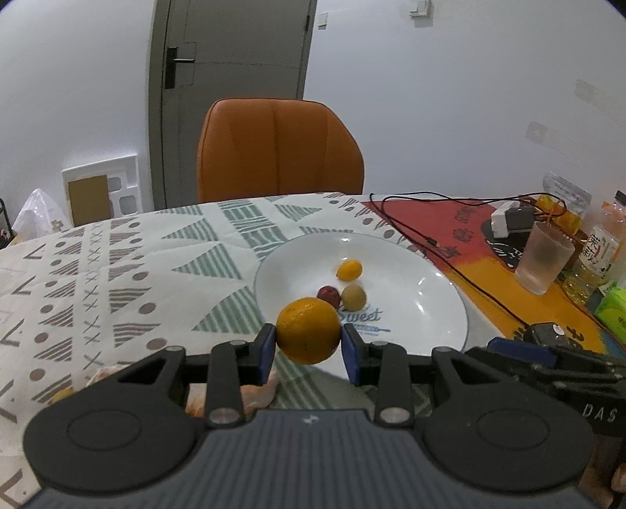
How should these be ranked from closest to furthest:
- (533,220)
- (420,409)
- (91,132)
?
(420,409) → (533,220) → (91,132)

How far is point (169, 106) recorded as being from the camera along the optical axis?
1.227m

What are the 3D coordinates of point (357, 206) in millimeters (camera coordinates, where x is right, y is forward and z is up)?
(80, 474, 91)

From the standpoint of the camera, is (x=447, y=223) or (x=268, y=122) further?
(x=268, y=122)

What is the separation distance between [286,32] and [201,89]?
581 mm

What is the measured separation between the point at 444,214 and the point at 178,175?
1405 mm

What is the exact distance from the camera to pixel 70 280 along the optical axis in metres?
0.256

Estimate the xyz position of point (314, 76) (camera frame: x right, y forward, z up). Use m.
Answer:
(0.025, 1.392, 1.036)

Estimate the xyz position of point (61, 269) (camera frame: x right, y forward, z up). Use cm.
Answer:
(-31.4, 26.8, -1.0)

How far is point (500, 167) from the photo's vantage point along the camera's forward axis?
677 mm

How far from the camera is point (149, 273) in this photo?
0.930 feet

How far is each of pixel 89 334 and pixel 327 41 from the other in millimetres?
1614

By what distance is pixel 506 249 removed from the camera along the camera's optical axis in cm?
48.3

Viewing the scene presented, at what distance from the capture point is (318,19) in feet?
3.991

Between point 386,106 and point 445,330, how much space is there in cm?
105.0

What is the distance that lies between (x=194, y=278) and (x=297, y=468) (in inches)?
10.81

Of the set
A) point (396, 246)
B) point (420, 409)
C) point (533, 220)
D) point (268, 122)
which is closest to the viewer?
point (420, 409)

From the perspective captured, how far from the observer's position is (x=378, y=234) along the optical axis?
41.4 centimetres

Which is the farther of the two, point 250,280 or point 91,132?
point 91,132

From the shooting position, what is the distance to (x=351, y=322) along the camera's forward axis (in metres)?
0.274

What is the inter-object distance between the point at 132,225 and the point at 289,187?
0.483 m

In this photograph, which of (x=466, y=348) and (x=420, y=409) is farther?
(x=466, y=348)

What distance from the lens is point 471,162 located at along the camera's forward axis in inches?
30.11
